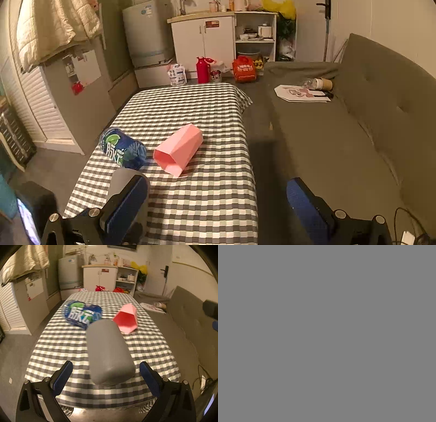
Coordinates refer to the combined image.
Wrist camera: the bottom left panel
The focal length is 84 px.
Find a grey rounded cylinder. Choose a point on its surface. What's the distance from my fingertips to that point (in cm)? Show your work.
Where the fingertips would meet: pixel (105, 359), depth ≈ 13.1 cm
Grey rounded cylinder: pixel (109, 352), depth ≈ 10.7 cm
Ahead = object depth - fingertip depth = 10.7 - 13.1 = -2.4 cm
Right of the fingertips ≈ 0.4 cm
Down from the fingertips ≈ -1.6 cm
Distance = √(ahead² + right² + down²) = √((-2.4)² + 0.4² + (-1.6)²) = 2.9 cm
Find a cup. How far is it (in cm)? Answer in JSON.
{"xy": [126, 319], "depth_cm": 22.1}
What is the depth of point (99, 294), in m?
0.455
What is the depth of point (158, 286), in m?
1.188
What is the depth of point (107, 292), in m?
0.506
